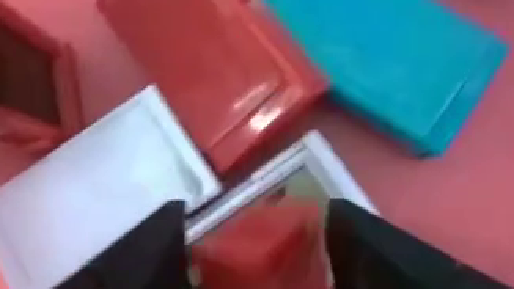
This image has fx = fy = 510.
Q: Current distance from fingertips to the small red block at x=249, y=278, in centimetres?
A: 1.5
